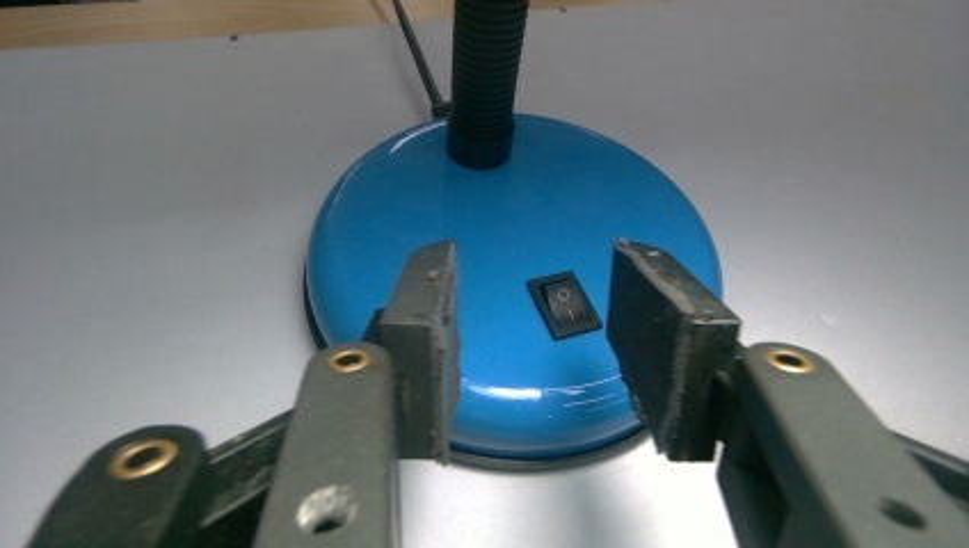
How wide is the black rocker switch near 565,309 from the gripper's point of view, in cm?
1.5 centimeters
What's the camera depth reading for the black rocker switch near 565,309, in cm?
14.3 centimeters
